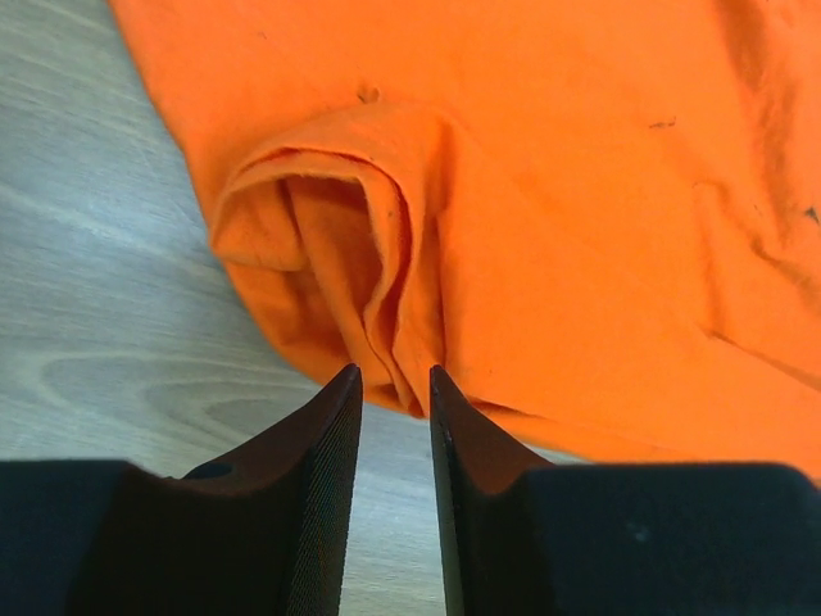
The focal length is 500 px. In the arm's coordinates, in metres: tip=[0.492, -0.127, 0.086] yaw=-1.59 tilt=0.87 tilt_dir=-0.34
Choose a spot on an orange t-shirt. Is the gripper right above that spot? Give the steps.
Orange t-shirt: pixel (554, 202)
Spot straight below the gripper: (360, 359)
Gap right in the image ≈ 0.098 m
Gap up in the image ≈ 0.065 m
Image right, in the arm's axes = (cos(yaw), sin(yaw)) = (cos(-1.59), sin(-1.59)) = (-0.019, -1.000)
Image up, in the arm's axes = (-sin(yaw), cos(yaw)) = (1.000, -0.019)
Move = gap right × image right + gap up × image up = 0.098 × (-0.019, -1.000) + 0.065 × (1.000, -0.019) = (0.063, -0.099) m
Target = tip + move = (0.492, -0.127) + (0.063, -0.099) = (0.555, -0.226) m
Distance to move = √(0.063² + (-0.099)²) = 0.117 m
Lined up (within 0.02 m)? 0.117 ≥ 0.02, so no
